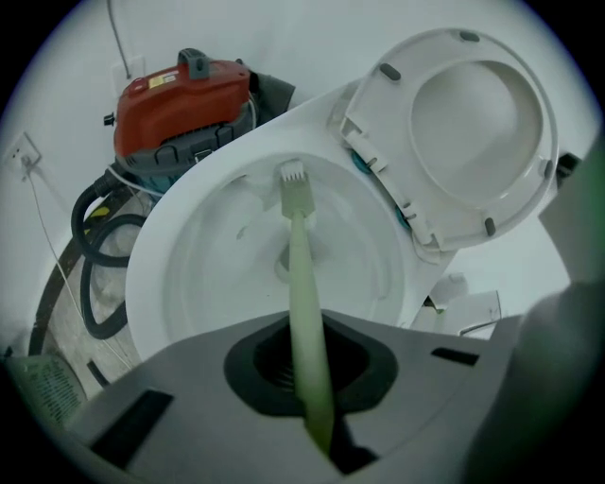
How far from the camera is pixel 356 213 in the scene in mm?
288

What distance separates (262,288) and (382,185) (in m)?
0.319

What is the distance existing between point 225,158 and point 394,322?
332mm

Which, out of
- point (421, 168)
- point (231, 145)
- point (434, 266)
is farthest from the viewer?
point (434, 266)

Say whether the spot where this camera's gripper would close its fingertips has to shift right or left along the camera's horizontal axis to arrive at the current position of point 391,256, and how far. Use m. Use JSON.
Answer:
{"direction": "right", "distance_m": 0.166}

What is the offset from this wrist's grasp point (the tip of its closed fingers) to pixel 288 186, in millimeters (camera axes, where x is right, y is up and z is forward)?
(-27, 125, 66)

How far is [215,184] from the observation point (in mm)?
127

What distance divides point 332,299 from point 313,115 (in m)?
0.360

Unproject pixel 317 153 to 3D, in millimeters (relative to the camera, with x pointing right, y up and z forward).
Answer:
(22, 142, 208)

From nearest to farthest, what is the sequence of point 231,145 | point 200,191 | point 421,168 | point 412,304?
point 200,191 → point 231,145 → point 421,168 → point 412,304

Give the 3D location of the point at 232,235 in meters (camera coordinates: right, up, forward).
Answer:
(-0.111, 0.009, 0.209)

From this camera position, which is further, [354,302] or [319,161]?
[354,302]

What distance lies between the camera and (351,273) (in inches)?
12.10

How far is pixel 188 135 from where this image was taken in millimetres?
169

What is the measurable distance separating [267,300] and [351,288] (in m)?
0.177

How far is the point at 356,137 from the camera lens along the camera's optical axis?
214 mm

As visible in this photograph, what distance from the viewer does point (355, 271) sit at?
0.994ft

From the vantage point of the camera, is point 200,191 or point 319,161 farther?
point 319,161

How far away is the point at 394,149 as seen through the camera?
0.644 feet

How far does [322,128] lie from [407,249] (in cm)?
28.7

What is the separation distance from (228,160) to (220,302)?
8.20 inches

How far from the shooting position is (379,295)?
0.259m

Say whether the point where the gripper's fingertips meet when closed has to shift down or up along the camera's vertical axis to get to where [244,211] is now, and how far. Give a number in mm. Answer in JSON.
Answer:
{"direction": "up", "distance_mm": 102}

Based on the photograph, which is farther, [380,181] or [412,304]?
[380,181]

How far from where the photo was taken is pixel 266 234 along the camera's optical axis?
0.265 m

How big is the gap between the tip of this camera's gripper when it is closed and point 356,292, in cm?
21.2

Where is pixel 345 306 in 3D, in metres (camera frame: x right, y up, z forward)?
(0.088, -0.135, 0.277)
